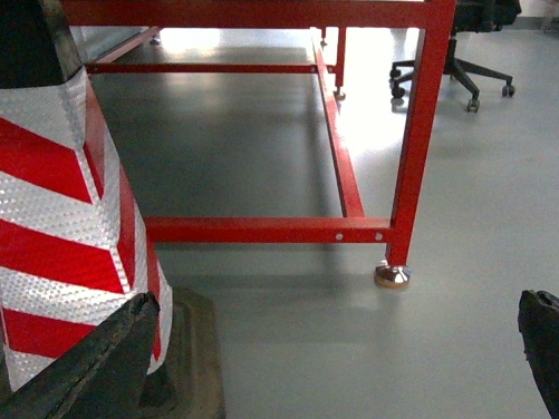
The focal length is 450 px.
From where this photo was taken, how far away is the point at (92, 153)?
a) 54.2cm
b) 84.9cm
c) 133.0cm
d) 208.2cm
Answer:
a
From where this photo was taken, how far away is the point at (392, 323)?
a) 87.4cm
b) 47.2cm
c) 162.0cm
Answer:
a
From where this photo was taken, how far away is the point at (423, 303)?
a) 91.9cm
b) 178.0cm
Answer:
a
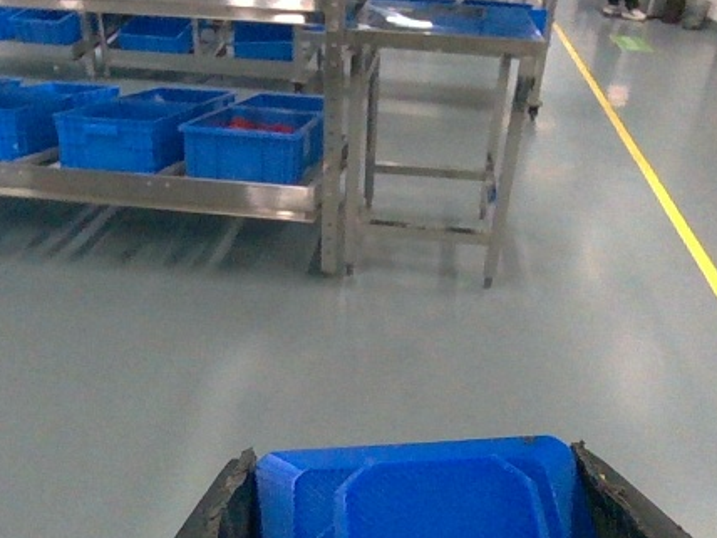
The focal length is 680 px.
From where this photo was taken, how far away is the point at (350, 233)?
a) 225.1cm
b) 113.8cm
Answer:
a
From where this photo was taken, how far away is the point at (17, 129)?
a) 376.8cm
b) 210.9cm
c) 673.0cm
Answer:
b
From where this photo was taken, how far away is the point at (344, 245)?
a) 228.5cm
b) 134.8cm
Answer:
a
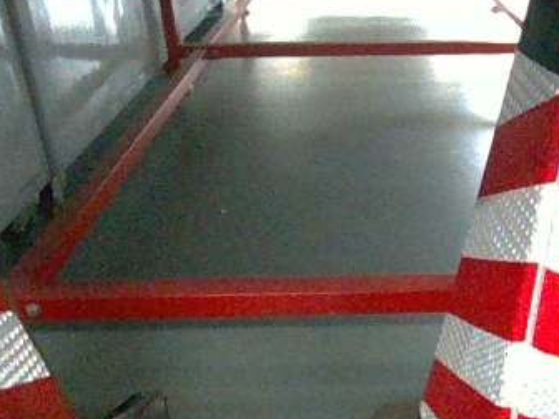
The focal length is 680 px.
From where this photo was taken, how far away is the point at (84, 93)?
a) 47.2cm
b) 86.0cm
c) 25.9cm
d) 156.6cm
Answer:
d
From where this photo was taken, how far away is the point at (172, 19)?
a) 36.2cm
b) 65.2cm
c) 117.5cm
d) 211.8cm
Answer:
d
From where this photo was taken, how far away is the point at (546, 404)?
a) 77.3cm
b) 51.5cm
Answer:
b
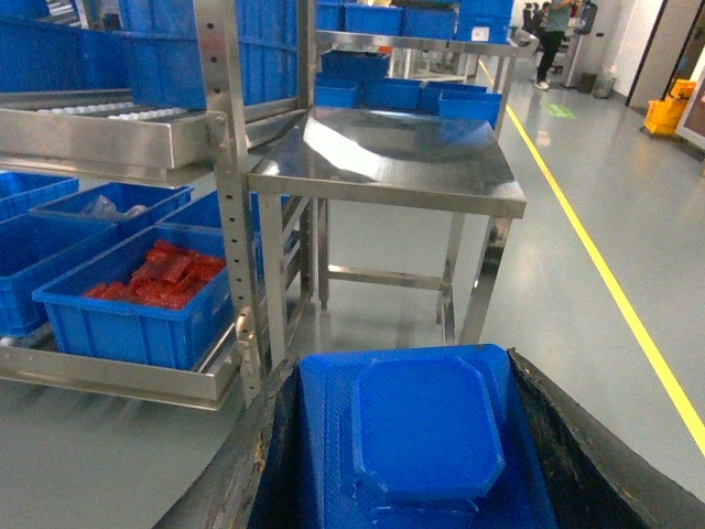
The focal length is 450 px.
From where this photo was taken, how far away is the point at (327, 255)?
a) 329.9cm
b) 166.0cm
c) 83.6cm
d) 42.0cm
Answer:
b
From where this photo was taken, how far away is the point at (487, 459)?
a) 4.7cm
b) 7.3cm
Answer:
b
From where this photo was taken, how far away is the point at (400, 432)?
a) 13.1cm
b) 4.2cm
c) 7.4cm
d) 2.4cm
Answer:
c
